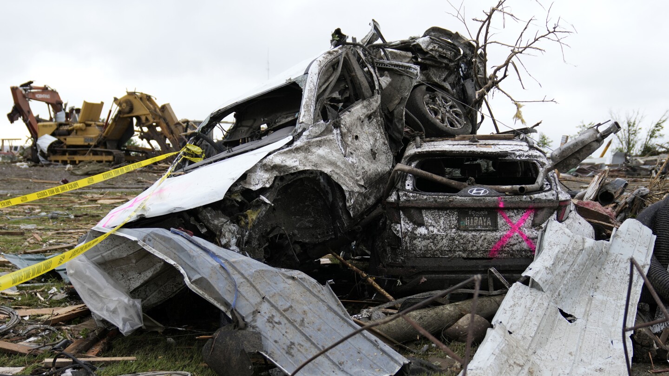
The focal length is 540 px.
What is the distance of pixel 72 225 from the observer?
29.5 feet

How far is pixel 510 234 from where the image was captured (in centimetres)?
432

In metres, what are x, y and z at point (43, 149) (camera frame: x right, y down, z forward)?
(-11.55, -1.54, 21.33)

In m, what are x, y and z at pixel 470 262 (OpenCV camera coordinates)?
(1.10, 0.60, 4.34)

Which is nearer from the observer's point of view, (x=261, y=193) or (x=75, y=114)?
(x=261, y=193)

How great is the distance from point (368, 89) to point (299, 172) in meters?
1.71

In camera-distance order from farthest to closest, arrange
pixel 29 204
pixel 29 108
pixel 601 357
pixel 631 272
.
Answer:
pixel 29 108 > pixel 29 204 > pixel 601 357 > pixel 631 272

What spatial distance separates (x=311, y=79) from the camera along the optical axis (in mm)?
4973

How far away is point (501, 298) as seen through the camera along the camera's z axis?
4.08m

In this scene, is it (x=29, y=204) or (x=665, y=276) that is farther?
(x=29, y=204)

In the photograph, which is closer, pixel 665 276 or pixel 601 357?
pixel 601 357

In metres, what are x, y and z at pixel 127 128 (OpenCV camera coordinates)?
(-7.91, -2.29, 20.59)

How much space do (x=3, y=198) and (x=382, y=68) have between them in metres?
10.7

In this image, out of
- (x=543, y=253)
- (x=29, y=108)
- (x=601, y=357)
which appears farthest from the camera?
(x=29, y=108)

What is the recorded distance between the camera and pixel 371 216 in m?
4.87

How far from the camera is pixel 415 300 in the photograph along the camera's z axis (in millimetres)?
4230

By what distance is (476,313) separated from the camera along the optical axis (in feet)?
12.9

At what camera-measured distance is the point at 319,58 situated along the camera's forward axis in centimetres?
520

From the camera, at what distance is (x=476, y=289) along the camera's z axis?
1733mm

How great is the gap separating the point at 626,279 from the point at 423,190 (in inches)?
83.6

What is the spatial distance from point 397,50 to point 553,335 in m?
5.09

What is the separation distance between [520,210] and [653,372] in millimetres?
1453

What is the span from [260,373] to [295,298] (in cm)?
50
